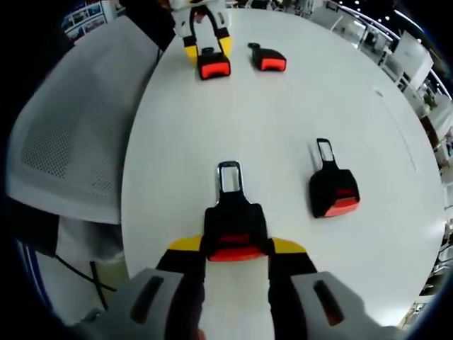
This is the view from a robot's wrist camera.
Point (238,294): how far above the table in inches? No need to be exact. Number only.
0
